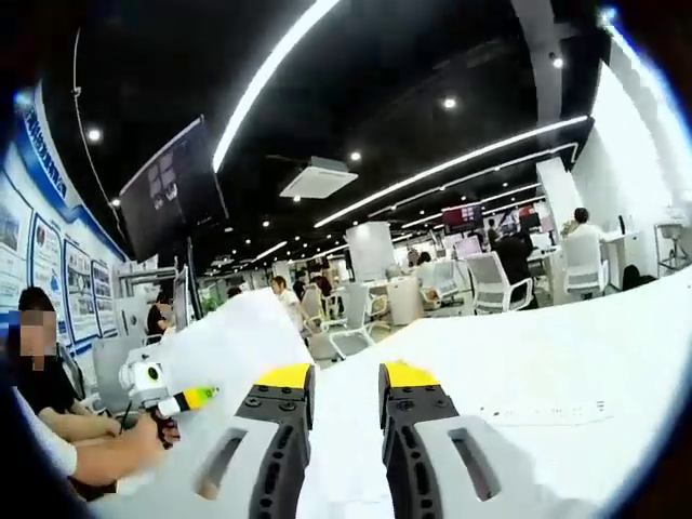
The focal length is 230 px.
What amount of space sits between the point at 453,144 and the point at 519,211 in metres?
3.841

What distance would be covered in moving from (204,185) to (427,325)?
97.0cm

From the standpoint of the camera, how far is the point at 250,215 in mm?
4655

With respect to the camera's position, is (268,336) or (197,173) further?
(197,173)

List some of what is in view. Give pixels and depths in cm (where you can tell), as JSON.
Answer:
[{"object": "dark screen", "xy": [173, 189], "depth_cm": 56.9}, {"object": "white table", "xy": [541, 368]}]

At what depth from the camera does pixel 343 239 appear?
583.7 cm

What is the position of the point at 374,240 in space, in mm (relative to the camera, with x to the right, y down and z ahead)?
(701, -540, 5595)

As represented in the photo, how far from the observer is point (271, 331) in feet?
0.906

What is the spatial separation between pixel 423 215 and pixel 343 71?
464.9 centimetres

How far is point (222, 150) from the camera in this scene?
197.7 centimetres

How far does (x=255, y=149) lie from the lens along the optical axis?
105.28 inches

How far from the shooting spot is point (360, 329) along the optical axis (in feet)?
6.147

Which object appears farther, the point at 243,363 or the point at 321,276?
the point at 321,276

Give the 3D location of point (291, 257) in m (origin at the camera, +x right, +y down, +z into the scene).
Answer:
(-1.402, -0.116, 5.709)

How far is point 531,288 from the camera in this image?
60.94 inches

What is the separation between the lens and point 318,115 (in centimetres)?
231.2

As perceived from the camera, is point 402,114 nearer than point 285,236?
Yes

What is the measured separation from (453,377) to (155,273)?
5217mm
